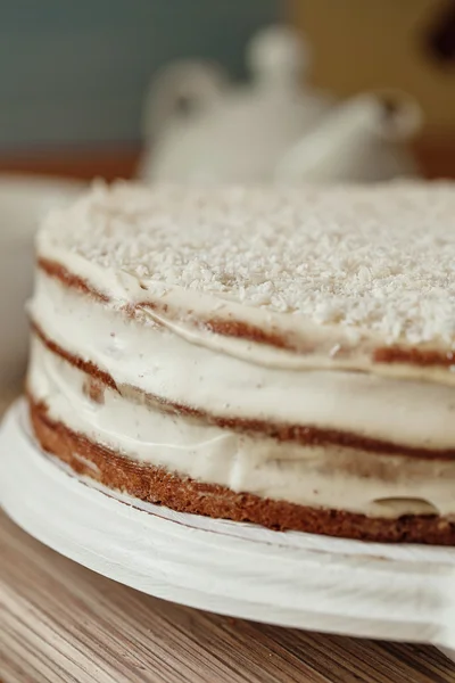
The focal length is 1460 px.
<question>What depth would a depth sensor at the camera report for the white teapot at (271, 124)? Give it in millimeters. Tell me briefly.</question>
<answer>It's roughly 1076 mm from the lens.</answer>
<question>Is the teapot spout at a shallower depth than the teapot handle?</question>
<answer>Yes</answer>
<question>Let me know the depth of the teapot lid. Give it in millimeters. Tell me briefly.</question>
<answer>It's roughly 1076 mm from the lens.</answer>
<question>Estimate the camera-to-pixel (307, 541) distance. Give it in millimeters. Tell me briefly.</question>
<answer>642 mm from the camera.</answer>
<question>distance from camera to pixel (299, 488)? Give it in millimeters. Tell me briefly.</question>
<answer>Looks like 647 mm.</answer>
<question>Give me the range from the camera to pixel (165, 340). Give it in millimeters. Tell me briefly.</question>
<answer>Looks like 655 mm.</answer>
